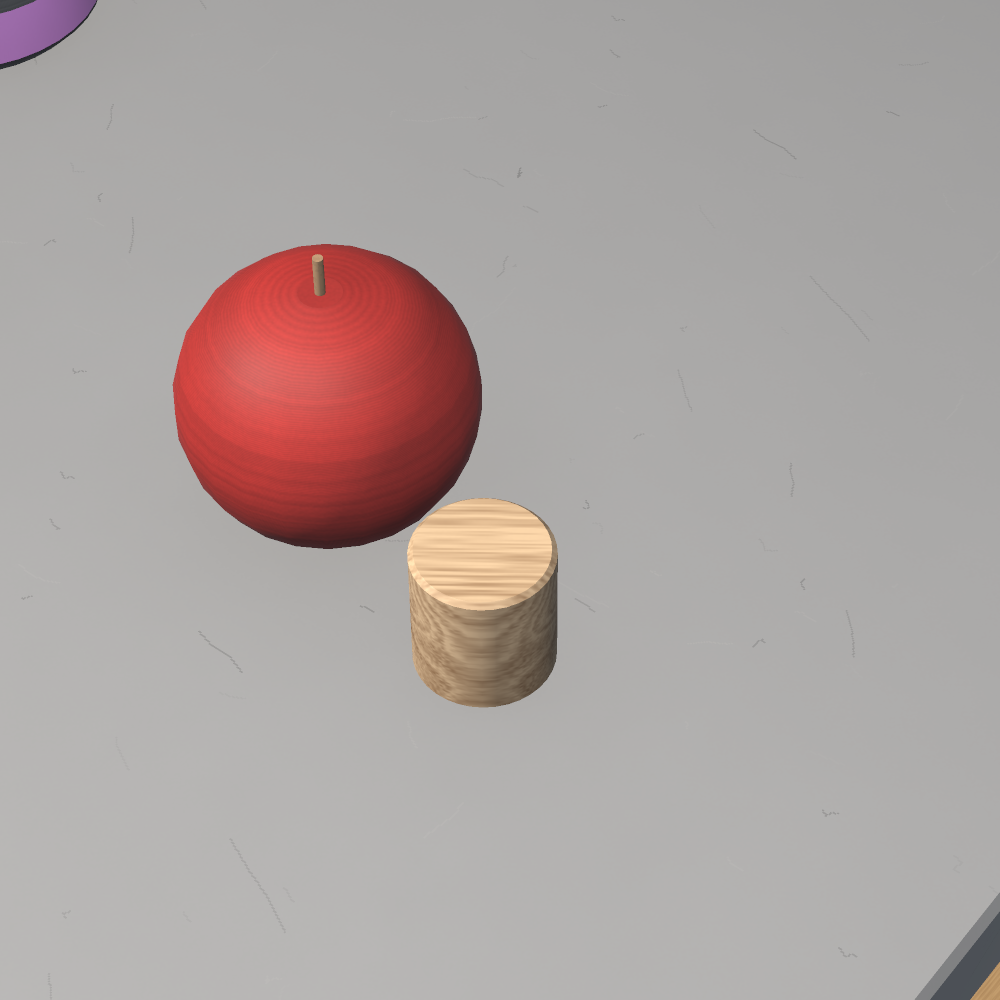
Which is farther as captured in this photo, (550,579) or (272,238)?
(272,238)

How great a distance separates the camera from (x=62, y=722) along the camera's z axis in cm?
62.7

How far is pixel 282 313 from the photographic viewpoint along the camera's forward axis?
62.2 centimetres

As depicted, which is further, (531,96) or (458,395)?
(531,96)

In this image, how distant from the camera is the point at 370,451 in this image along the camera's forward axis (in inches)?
24.35

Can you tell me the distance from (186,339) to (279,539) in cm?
5.0

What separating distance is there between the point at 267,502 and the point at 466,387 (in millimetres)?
51

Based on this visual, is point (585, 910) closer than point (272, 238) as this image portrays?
Yes

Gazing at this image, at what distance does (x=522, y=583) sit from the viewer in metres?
0.606

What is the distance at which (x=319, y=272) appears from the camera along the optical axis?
24.39 inches

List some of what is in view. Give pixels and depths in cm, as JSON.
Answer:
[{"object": "cylinder", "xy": [483, 601], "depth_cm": 60.3}]

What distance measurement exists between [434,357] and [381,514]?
37 millimetres

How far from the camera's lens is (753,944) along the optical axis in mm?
585

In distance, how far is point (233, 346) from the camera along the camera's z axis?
62.2 cm

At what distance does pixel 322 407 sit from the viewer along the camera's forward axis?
2.017 ft

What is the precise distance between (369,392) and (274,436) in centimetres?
2.3

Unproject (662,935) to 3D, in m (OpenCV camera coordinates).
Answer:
(0.034, 0.090, 0.587)

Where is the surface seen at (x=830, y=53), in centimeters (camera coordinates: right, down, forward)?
(9.2, -12.4, 78.4)
